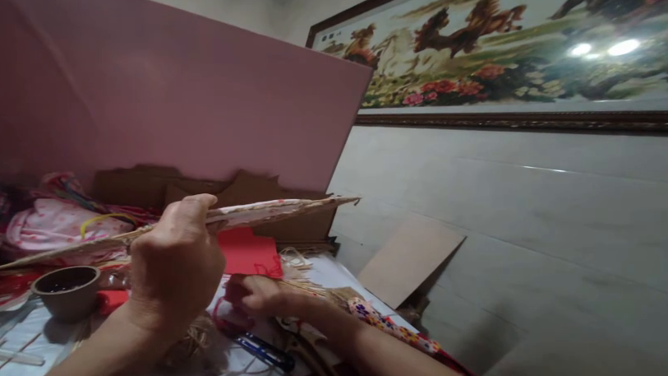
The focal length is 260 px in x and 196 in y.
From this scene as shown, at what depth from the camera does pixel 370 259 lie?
1752 millimetres

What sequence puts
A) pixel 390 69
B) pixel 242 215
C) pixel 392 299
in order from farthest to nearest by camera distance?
pixel 390 69, pixel 392 299, pixel 242 215

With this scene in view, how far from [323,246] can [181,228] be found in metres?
0.62

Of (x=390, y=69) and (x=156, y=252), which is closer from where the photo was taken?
(x=156, y=252)

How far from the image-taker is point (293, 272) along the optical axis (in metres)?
0.54

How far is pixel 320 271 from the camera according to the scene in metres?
0.60

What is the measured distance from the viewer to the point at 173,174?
511mm

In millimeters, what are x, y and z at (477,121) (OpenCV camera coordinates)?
(596, -384, 1458)

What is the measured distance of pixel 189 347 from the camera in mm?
230

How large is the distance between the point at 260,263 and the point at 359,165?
147.2 centimetres

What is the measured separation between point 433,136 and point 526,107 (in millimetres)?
344

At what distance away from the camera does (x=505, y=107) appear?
140.9 centimetres

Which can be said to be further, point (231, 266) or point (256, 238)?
point (256, 238)

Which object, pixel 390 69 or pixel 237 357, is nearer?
pixel 237 357

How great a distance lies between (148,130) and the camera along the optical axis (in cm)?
46.2

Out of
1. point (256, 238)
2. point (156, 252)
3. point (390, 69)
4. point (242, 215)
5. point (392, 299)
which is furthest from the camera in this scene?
point (390, 69)

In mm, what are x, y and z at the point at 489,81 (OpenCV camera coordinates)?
(622, -600, 1445)

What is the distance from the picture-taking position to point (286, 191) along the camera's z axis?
689 millimetres

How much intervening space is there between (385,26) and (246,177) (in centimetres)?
169.2

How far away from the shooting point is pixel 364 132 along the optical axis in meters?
1.85

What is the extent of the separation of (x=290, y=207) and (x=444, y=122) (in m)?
1.45

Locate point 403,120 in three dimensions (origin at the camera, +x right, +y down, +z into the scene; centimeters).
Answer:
(35.3, -49.5, 168.7)

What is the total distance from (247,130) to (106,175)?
34.2 cm
